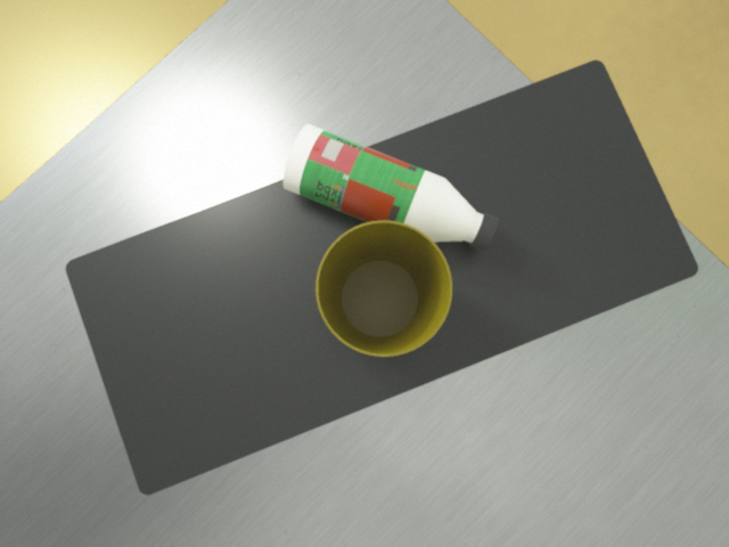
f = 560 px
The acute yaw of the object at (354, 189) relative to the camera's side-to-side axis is 22 deg.
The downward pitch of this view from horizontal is 83 deg.
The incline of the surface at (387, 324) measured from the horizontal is 0 deg.
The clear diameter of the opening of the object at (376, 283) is 0.092 m.
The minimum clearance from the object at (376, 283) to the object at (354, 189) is 0.012 m.
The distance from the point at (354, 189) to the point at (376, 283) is 0.090 m.
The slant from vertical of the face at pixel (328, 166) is 79 deg.
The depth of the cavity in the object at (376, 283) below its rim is 0.107 m.
